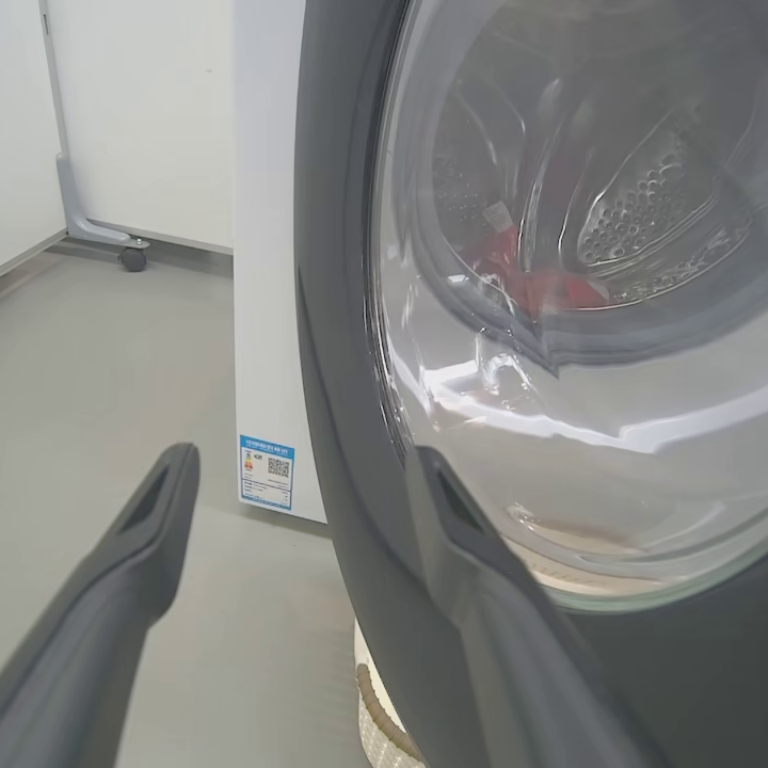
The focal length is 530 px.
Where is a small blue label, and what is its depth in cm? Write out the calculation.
Pixel: (267, 472)
Edges: (240, 472), (293, 475)
Span in pixels = √((293 − 240)² + (475 − 472)²) = 53 px
Real span ≈ 6.1 cm
Distance = focal length × real span ÷ span in pixels = 530 × 6.1 ÷ 53 = 61.0 cm
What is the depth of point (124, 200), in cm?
107.8
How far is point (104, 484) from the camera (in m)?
0.66
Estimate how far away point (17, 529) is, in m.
0.60
